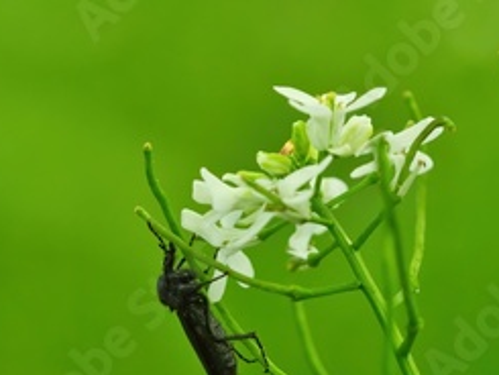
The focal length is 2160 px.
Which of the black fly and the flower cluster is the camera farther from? the black fly
